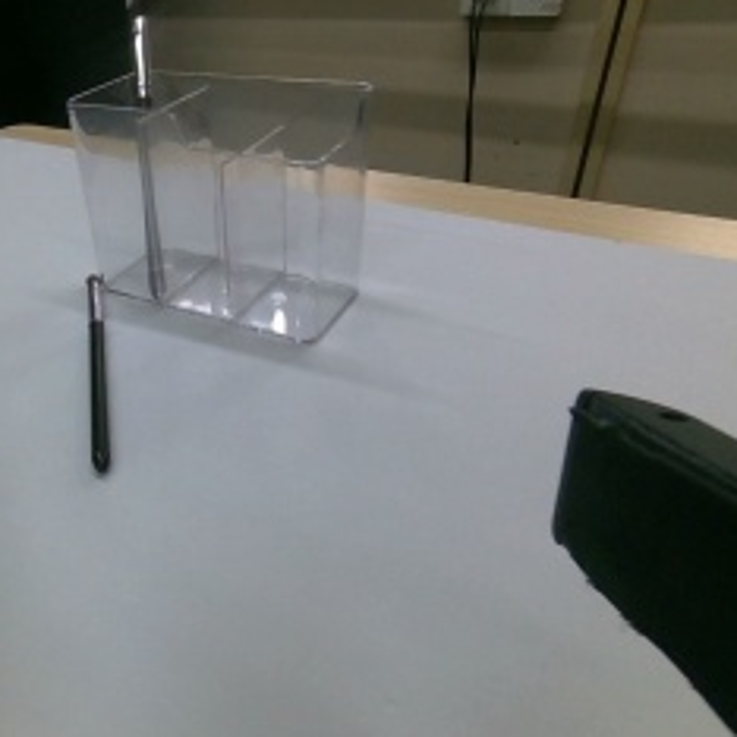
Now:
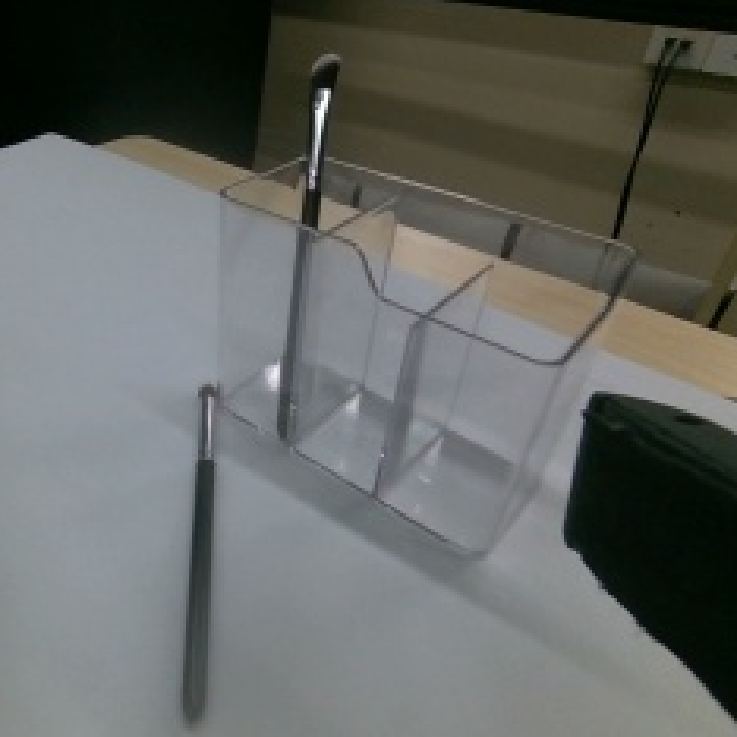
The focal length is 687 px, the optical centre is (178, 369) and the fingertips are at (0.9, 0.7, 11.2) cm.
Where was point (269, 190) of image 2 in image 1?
[108, 98]
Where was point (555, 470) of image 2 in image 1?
[373, 287]
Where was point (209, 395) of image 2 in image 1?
[94, 281]
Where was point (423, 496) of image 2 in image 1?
[270, 315]
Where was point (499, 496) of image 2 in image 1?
[325, 304]
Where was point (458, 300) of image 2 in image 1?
[262, 151]
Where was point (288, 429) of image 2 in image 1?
[158, 285]
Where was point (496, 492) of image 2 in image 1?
[323, 302]
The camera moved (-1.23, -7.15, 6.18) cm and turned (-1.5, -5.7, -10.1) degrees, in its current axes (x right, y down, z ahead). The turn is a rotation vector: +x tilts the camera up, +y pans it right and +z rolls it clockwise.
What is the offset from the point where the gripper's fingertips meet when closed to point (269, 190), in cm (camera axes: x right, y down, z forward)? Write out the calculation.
Same point in image 1: (108, 98)
Lens distortion: small
With the camera's turn undone = (108, 98) rotated by (1.5, 5.7, 10.1) degrees = (226, 75)
Shift in y = 75 - 190 = -115 px
Pixels from centre = 75 - 369 = -294 px
Depth = (focal length · move down - pixels from centre · move ahead) / shift = (687 · (-7.15) - (-294) · 6.18) / (-115) = (-4912.05 - (-1816.92)) / (-115) = -3095.13 / (-115) = 26.9 cm
Right of the camera = (x - centre x) · depth / focal length = (269 - 178) · 26.9 / 687 = 3.6 cm
Down from the camera = (y - centre y) · depth / focal length = (190 - 369) · 26.9 / 687 = -7.0 cm
From the fingertips = (right, down, depth) - fingertips = (3.6, -7.0, 26.9) - (0.9, 0.7, 11.2) = (2.7, -7.7, 15.7) cm
Would closing now pinch that exact spot? no
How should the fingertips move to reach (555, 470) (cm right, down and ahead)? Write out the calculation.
Same point in image 1: (373, 287)
Lens distortion: small
With the camera's turn undone = (373, 287) rotated by (1.5, 5.7, 10.1) degrees = (463, 309)
Shift in y = 309 - 470 = -161 px
Pixels from centre = 309 - 369 = -60 px
Depth = (focal length · move down - pixels from centre · move ahead) / shift = (687 · (-7.15) - (-60) · 6.18) / (-161) = (-4912.05 - (-370.8)) / (-161) = -4541.25 / (-161) = 28.2 cm
Right of the camera = (x - centre x) · depth / focal length = (555 - 178) · 28.2 / 687 = 15.5 cm
Down from the camera = (y - centre y) · depth / focal length = (470 - 369) · 28.2 / 687 = 4.1 cm
From the fingertips = (right, down, depth) - fingertips = (15.5, 4.1, 28.2) - (0.9, 0.7, 11.2) = (14.6, 3.4, 17.0) cm
Would closing now pinch that exact spot? no
